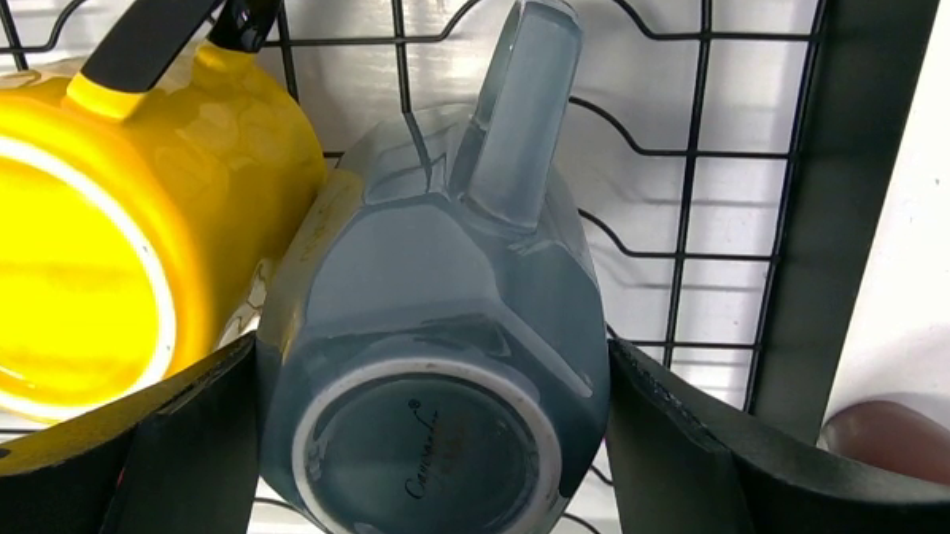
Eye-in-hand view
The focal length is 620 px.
How far apart are the fingertips and the yellow mug? [centimeters]
approx 7.4 centimeters
how far is the hand from the dish rack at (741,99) at the finger tips
[centimeters]
13.9 centimeters away.
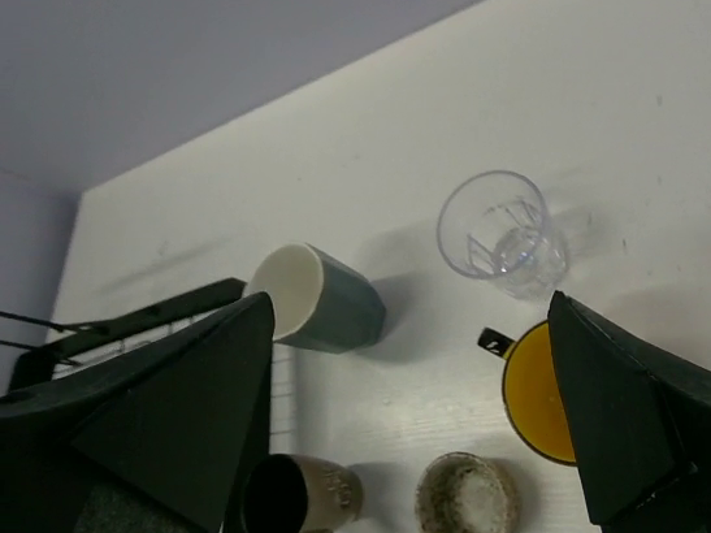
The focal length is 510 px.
How far apart are the fingertips and the beige-brown cup at (281,495)? [centimeters]
approx 33.7 centimeters
how far is the hand from the yellow mug at the finger tips
[centimeters]
20.2 centimeters away.
